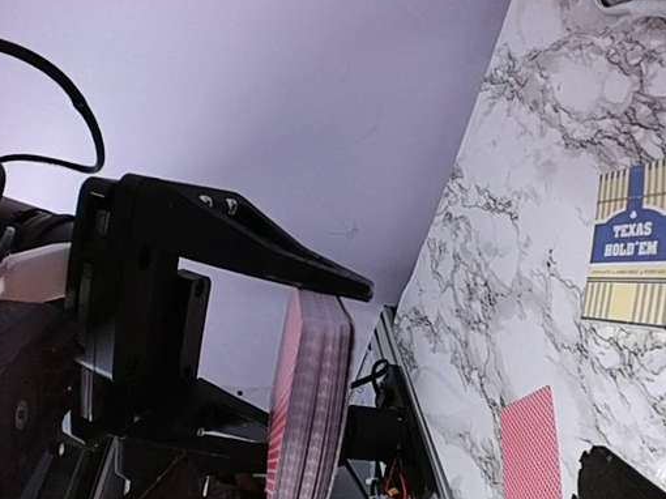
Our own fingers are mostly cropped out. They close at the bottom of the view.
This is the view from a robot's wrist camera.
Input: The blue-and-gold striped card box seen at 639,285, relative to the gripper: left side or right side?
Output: I'd say right.
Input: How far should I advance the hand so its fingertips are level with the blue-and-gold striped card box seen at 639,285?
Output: About 11.8 cm.
